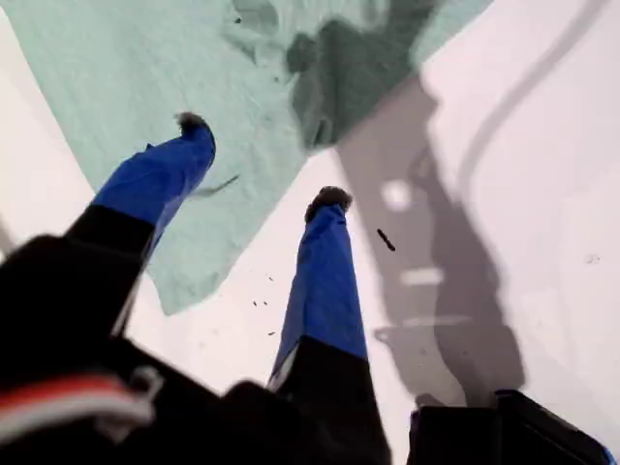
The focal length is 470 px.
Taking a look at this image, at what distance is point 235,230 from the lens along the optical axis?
0.972ft

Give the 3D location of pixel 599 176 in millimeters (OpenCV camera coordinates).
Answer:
(126, -24, 206)

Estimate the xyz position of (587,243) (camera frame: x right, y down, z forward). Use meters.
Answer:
(0.128, 0.005, 0.219)

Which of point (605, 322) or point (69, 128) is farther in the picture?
point (69, 128)

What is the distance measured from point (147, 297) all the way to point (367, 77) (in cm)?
23.1

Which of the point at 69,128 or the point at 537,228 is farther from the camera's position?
the point at 69,128

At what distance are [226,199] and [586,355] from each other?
21.3cm

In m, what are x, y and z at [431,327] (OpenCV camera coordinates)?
(0.070, 0.054, 0.269)

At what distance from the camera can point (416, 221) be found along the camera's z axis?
0.247 metres

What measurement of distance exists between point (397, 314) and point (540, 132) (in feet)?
0.402

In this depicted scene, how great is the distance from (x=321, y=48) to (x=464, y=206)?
104 mm

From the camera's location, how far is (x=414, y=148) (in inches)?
9.11

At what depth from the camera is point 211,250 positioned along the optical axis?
312 millimetres

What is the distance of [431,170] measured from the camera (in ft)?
0.764

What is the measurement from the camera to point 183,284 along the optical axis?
0.335 meters

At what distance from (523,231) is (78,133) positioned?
11.06 inches

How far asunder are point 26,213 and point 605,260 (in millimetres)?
392

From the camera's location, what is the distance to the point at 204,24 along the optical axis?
0.826 feet

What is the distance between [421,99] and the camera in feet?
0.724

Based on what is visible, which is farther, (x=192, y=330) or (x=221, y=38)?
(x=192, y=330)

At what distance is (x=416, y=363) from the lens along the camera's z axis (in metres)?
0.283
